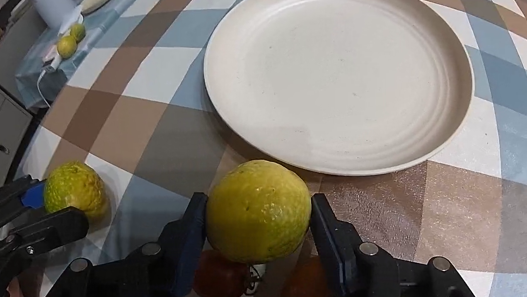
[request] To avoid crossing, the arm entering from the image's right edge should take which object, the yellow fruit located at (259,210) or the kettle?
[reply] the yellow fruit
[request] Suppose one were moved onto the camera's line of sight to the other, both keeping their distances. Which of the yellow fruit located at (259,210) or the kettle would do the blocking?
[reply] the yellow fruit
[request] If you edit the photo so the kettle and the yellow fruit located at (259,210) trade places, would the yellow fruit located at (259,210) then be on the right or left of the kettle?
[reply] left
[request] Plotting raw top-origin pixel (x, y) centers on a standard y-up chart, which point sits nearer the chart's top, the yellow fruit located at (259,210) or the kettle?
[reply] the yellow fruit
